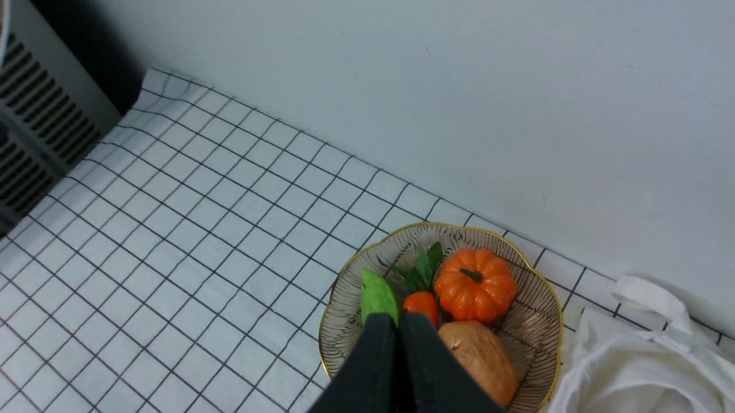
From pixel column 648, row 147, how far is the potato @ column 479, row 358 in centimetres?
23.8 cm

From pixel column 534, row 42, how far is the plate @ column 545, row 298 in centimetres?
27.5 cm

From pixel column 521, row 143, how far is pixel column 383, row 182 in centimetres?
27.7 cm

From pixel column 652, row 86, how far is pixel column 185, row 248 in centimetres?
60.3 cm

